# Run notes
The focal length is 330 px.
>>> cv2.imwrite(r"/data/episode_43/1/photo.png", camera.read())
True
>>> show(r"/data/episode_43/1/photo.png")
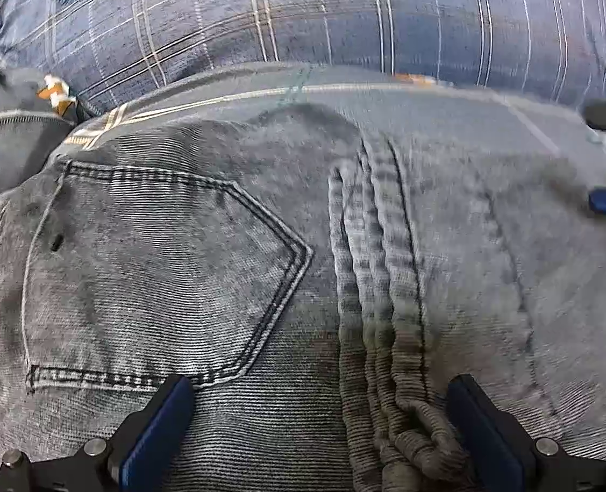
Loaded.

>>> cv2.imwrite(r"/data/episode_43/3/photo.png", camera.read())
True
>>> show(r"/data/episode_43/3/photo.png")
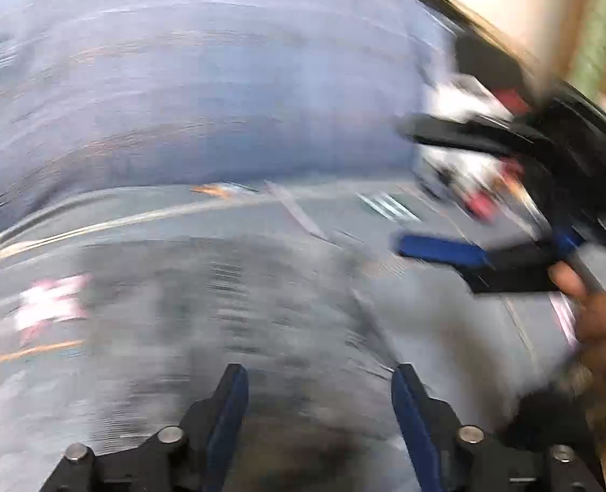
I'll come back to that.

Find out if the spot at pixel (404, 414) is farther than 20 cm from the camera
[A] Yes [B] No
B
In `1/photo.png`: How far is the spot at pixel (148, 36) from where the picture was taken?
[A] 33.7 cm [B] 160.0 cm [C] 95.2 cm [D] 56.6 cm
A
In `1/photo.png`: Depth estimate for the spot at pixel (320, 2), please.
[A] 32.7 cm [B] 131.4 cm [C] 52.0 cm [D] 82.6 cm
A
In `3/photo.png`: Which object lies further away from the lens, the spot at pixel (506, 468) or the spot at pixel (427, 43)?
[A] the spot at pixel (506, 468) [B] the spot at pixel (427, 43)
B
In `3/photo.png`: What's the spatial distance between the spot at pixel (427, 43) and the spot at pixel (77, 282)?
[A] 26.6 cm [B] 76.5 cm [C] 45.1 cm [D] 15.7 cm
B
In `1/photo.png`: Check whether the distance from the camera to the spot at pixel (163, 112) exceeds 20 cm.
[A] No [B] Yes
B
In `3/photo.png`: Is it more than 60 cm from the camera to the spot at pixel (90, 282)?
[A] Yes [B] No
B
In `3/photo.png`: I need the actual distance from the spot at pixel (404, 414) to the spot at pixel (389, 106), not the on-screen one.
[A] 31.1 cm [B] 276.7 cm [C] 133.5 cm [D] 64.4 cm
D
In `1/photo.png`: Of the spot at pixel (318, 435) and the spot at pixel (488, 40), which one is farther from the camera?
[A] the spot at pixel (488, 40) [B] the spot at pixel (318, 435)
A
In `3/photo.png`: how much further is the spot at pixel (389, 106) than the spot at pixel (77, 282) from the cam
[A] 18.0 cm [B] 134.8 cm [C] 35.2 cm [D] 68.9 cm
C
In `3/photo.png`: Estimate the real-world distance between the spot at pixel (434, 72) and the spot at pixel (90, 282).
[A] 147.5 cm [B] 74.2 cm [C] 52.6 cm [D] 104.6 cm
B
